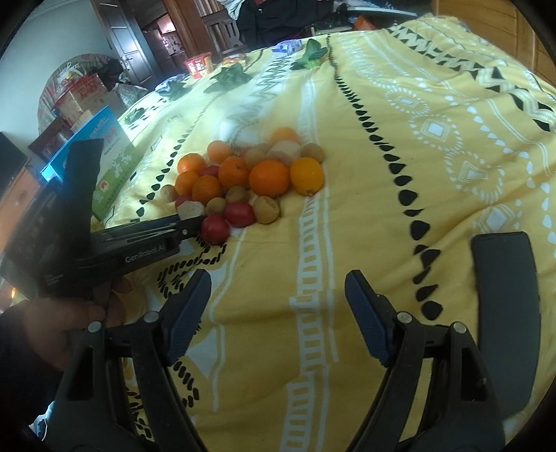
Operator: From the camera, how far is the spot at (264, 396)? Roughly is fine.
Robot: 0.10 m.
Operator: Measured from the camera, is the spot at (361, 225) farther than the spot at (99, 188)?
Robot: No.
Operator: Under 0.4 m from the camera, the spot at (215, 211)?
Robot: Yes.
Operator: Please tell me the depth of the spot at (315, 312) as seen from the camera. Roughly is fine.
Robot: 0.13 m.
